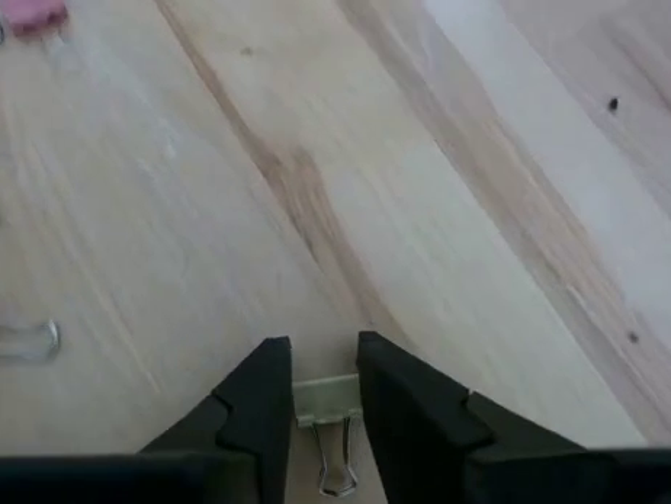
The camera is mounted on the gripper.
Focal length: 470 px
<question>Is the small yellowish binder clip located at (326,403) higher or lower than the gripper's aim point in the wrist camera, and by what distance in cm?</question>
<answer>0.7 cm down.</answer>
